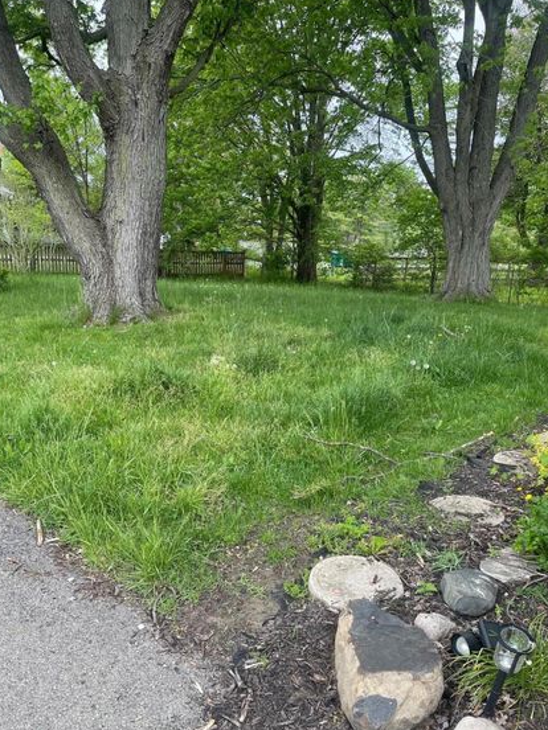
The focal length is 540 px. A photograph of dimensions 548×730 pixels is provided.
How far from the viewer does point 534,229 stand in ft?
56.1

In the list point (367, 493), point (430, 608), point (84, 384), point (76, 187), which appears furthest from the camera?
point (76, 187)

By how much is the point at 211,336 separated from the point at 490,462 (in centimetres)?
305

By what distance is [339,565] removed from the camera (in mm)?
2020

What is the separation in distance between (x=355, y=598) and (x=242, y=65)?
368 inches

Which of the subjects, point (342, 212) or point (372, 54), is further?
point (342, 212)

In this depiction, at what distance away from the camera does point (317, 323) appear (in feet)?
20.6

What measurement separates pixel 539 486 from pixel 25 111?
18.1ft

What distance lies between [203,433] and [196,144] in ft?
32.0

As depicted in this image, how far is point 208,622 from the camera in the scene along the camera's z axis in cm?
180

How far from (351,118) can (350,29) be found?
5.09 feet

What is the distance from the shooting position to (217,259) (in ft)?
58.9

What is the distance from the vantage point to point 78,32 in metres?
5.59

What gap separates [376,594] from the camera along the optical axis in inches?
73.2

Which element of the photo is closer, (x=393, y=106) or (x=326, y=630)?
(x=326, y=630)

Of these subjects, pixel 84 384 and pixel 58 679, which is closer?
pixel 58 679

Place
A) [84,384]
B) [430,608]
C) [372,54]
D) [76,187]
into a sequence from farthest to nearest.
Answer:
[372,54]
[76,187]
[84,384]
[430,608]

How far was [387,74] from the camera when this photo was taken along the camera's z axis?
29.8 ft

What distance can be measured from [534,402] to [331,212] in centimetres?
1365

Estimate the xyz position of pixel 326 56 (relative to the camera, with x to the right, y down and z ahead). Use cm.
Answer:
(83, -493, 883)

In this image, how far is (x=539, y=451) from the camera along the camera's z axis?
2.27 meters

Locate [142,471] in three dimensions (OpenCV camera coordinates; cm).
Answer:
(-65, 52, 260)

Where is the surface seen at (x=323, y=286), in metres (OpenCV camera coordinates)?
(1.35, -2.14, 14.79)
